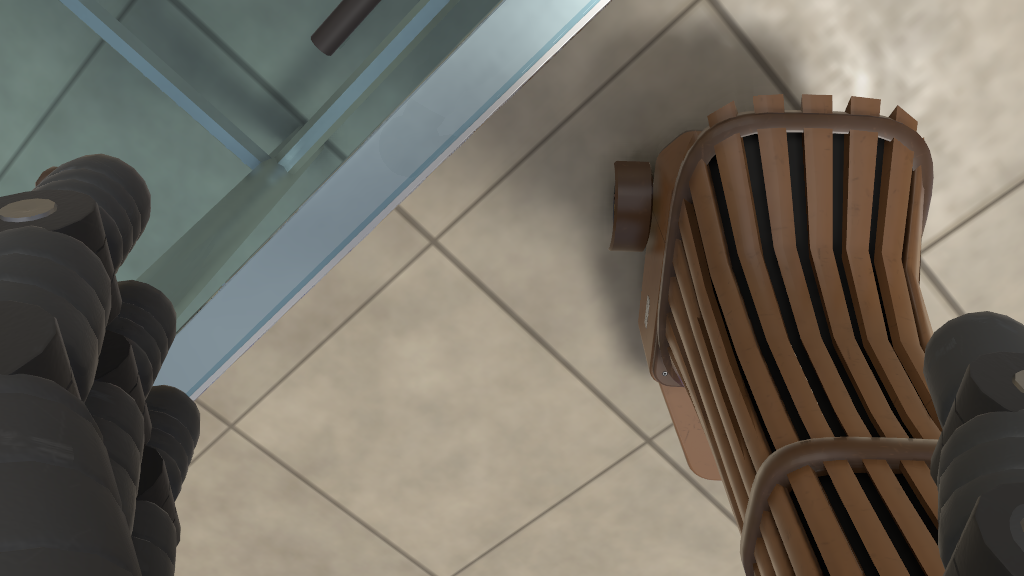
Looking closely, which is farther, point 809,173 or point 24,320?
point 809,173

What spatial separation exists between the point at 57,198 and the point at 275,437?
5.066 feet

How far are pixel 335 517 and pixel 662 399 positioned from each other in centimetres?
75.3

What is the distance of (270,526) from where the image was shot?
1666 mm

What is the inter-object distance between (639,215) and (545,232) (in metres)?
0.218

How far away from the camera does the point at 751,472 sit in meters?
0.787

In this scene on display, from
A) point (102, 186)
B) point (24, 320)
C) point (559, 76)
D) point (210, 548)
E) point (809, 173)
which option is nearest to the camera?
point (24, 320)

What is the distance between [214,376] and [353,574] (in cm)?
123.9

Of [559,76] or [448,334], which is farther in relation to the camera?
[448,334]

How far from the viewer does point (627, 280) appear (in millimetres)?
1368

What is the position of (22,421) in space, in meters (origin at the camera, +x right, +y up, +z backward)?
(-0.040, -0.011, -0.062)

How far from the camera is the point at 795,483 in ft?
2.307

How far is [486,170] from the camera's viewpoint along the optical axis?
50.46 inches

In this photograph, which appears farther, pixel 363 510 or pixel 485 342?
pixel 363 510

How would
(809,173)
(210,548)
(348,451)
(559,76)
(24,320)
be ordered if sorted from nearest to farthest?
(24,320), (809,173), (559,76), (348,451), (210,548)

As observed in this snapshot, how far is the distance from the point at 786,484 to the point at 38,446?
2.453 feet

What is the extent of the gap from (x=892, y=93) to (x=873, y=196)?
34.2 cm

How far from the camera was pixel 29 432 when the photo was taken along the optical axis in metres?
0.062

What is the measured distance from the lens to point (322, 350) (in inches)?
57.27

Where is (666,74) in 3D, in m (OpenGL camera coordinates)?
(0.245, 0.339, -1.201)

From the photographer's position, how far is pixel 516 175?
4.213 feet

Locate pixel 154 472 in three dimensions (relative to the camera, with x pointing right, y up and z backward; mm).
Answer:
(-58, -30, -123)

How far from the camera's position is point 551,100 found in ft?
4.019
